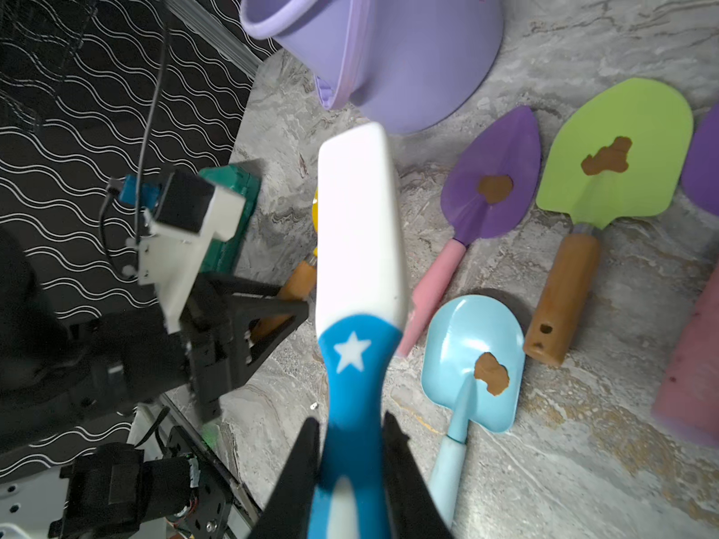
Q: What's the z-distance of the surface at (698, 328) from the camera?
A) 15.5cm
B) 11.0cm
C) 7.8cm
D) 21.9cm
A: A
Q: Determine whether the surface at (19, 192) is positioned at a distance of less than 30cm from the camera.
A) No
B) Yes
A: A
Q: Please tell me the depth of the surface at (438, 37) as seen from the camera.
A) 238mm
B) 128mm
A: A
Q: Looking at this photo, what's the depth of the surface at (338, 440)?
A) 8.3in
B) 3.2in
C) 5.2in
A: B
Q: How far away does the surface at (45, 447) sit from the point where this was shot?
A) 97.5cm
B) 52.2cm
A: B
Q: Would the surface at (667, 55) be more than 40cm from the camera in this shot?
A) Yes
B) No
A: B
